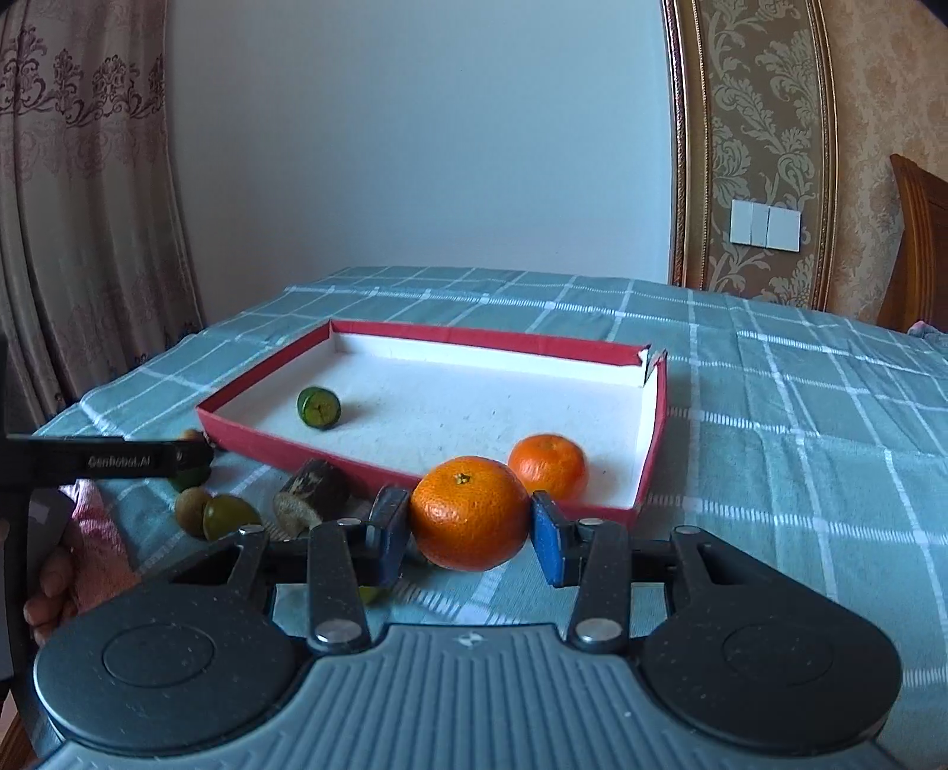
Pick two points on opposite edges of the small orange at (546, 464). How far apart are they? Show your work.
Physical size ~ 4.4 cm
Endpoints: (509, 455), (587, 475)
Size in pixels = sqrt((587 - 509)**2 + (475 - 455)**2) = 81 px
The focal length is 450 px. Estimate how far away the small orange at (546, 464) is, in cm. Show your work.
Distance = focal length * physical size / size in pixels = 450 * 4.4 / 81 = 24.4 cm
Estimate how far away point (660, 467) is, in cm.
26.6
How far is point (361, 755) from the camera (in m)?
0.034
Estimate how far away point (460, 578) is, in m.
0.204
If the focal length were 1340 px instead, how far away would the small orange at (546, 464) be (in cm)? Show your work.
Distance = focal length * physical size / size in pixels = 1340 * 4.4 / 81 = 72.8 cm
